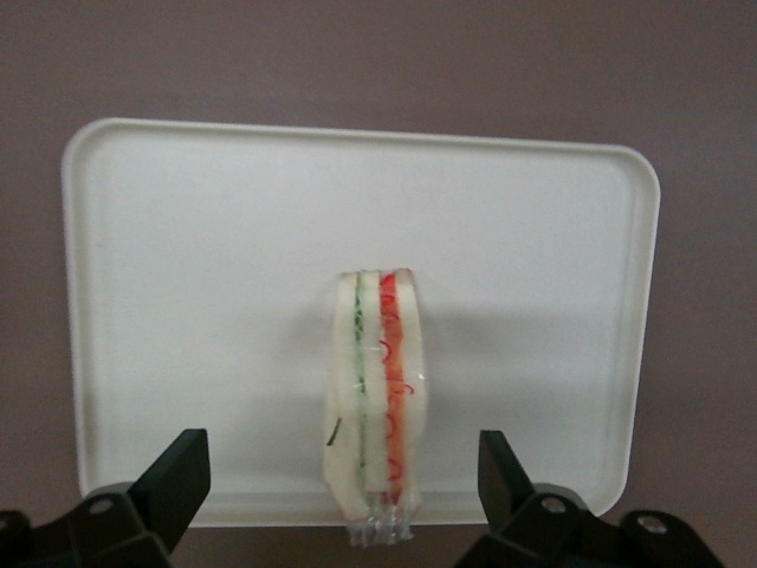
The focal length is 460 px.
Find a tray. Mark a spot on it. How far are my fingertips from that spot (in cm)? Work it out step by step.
Where the fingertips would meet: pixel (347, 437), depth ≈ 16.3 cm
Tray: pixel (178, 297), depth ≈ 29.9 cm
Ahead = object depth - fingertip depth = 29.9 - 16.3 = 13.6 cm
Right of the fingertips ≈ -12.1 cm
Down from the fingertips ≈ -4.8 cm
Distance = √(ahead² + right² + down²) = √(13.6² + (-12.1)² + (-4.8)²) = 18.8 cm
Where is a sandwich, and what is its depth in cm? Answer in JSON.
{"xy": [376, 404], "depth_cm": 24.8}
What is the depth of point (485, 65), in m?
0.296
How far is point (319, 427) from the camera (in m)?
0.318
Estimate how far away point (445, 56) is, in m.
0.293
